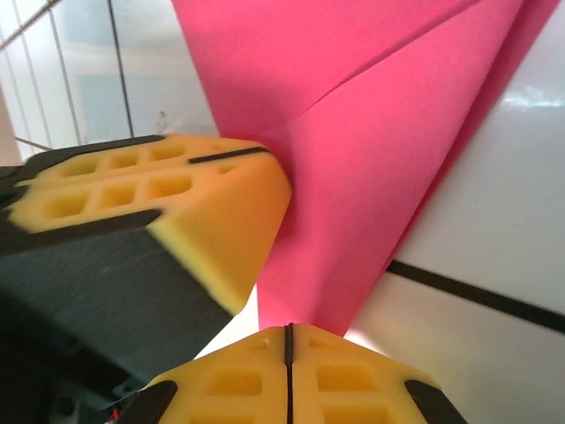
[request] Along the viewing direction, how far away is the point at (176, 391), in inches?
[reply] 2.4
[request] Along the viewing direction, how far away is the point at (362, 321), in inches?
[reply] 3.8
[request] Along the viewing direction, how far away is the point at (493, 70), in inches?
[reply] 2.3
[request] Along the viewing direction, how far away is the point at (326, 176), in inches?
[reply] 3.5
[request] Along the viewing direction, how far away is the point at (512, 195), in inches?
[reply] 2.4
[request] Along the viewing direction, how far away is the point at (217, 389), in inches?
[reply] 2.8
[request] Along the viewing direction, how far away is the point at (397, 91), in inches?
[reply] 2.8
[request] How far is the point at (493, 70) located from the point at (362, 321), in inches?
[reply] 2.6
